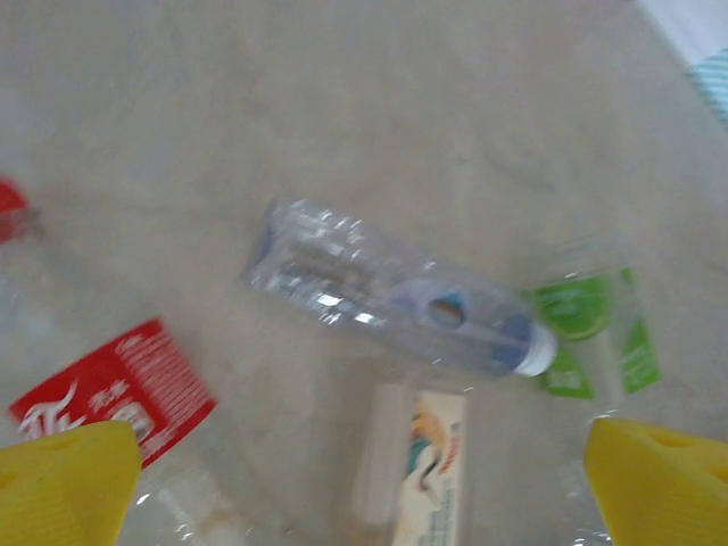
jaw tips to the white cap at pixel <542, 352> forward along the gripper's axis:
5.7 inches
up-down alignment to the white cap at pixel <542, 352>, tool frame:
down 3.2 inches
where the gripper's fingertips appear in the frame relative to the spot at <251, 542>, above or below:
above
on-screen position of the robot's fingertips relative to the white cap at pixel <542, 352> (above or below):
below
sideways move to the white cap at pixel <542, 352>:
right 4.2 inches
